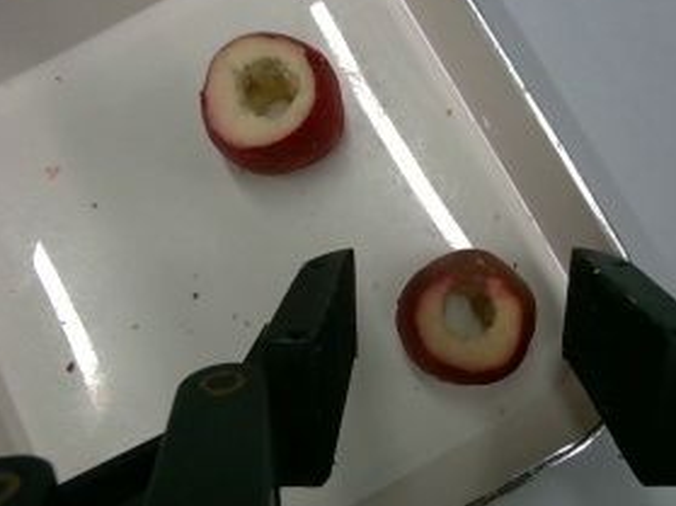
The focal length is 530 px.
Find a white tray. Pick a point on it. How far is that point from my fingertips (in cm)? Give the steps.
Where the fingertips would meet: at (457, 284), depth ≈ 11.2 cm
White tray: at (127, 250), depth ≈ 12.8 cm
Ahead = object depth - fingertip depth = 12.8 - 11.2 = 1.6 cm
Right of the fingertips ≈ -7.9 cm
Down from the fingertips ≈ -0.7 cm
Distance = √(ahead² + right² + down²) = √(1.6² + (-7.9)² + (-0.7)²) = 8.1 cm
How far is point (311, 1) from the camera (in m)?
0.135
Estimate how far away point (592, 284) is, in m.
0.087
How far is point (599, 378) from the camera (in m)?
0.085
